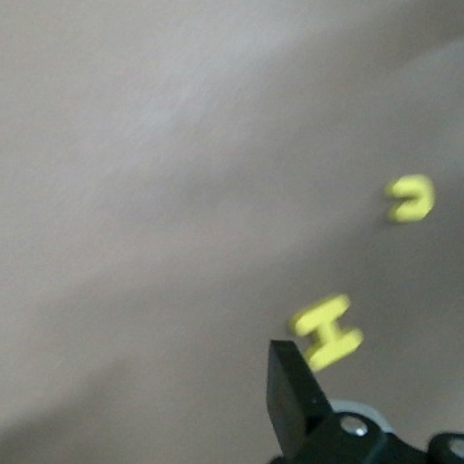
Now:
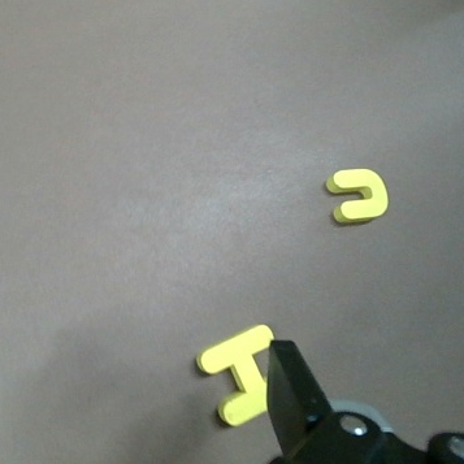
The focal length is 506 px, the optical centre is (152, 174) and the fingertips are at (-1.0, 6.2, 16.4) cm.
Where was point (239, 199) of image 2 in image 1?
[316, 200]
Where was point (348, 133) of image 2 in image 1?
[404, 145]
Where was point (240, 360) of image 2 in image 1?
[324, 323]
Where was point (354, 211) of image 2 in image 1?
[405, 213]
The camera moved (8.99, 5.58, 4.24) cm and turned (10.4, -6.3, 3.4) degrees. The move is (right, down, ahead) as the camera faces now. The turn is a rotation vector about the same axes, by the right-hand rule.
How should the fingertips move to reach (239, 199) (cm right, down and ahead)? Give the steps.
Match in image 1: (316, 200)
Lens distortion: small
Without the rotation = (316, 200) rotated by (-10.4, 6.3, -3.4) degrees = (389, 285)
Disparity in x = 389 - 239 = 150 px
Pixels from centre = 389 - 152 = 237 px
Depth = (focal length * move right - pixels from centre * move ahead) / disparity = (506 * 8.99 - 237 * 4.24) / 150 = (4548.94 - 1004.88) / 150 = 3544.06 / 150 = 23.6 cm
Right of the camera = (x - centre x) * depth / focal length = (239 - 152) * 23.6 / 506 = 4.1 cm
Down from the camera = (y - centre y) * depth / focal length = (199 - 174) * 23.6 / 506 = 1.2 cm
From the fingertips = (right, down, depth) - fingertips = (4.1, 1.2, 23.6) - (-1.0, 6.2, 16.4) = (5.1, -5.0, 7.2) cm
Would the fingertips close on that exact spot? no
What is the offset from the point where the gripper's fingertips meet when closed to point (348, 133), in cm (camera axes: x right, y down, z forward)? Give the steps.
Match in image 1: (404, 145)
Lens distortion: small
Without the rotation = (404, 145) rotated by (-10.4, 6.3, -3.4) degrees = (479, 221)
Disparity in x = 479 - 348 = 131 px
Pixels from centre = 479 - 152 = 327 px
Depth = (focal length * move right - pixels from centre * move ahead) / disparity = (506 * 8.99 - 327 * 4.24) / 131 = (4548.94 - 1386.48) / 131 = 3162.46 / 131 = 24.1 cm
Right of the camera = (x - centre x) * depth / focal length = (348 - 152) * 24.1 / 506 = 9.3 cm
Down from the camera = (y - centre y) * depth / focal length = (133 - 174) * 24.1 / 506 = -2.0 cm
From the fingertips = (right, down, depth) - fingertips = (9.3, -2.0, 24.1) - (-1.0, 6.2, 16.4) = (10.3, -8.2, 7.7) cm
Would the fingertips close on that exact spot? no
